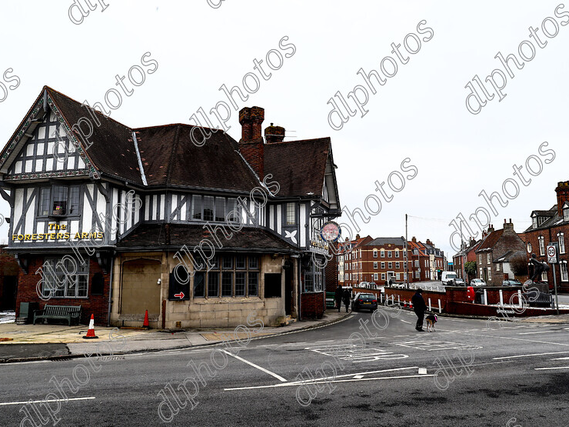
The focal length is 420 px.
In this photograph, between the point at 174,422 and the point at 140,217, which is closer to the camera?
the point at 174,422

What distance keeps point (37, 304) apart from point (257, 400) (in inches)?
677

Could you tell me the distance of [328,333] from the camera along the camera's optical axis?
18262mm

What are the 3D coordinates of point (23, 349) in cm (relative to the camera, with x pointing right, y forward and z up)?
(-815, 1335, -425)

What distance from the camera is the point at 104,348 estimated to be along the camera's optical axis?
13.7m

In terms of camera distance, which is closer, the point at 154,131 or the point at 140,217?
the point at 140,217

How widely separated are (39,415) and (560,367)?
10470 millimetres

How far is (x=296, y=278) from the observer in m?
23.5

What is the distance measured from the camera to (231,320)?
19.8m

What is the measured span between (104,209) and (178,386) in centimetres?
1318

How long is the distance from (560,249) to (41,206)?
2047 inches

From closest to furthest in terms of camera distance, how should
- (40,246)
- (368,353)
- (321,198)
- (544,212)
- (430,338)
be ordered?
(368,353) → (430,338) → (40,246) → (321,198) → (544,212)

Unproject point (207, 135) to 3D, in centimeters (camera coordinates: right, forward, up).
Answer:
(-467, 2590, 475)

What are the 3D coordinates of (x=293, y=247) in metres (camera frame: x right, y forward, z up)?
(0.48, 22.78, -1.83)

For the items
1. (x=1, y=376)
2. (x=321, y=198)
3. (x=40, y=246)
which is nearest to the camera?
(x=1, y=376)

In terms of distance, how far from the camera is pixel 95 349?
13380mm

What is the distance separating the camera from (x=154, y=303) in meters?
19.3

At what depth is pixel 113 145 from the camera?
863 inches

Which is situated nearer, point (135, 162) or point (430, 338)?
point (430, 338)

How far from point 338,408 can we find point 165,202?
639 inches

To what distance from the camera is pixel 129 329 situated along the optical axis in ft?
61.4

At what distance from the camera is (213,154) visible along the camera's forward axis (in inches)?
960

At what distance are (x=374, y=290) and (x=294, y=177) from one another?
2665cm
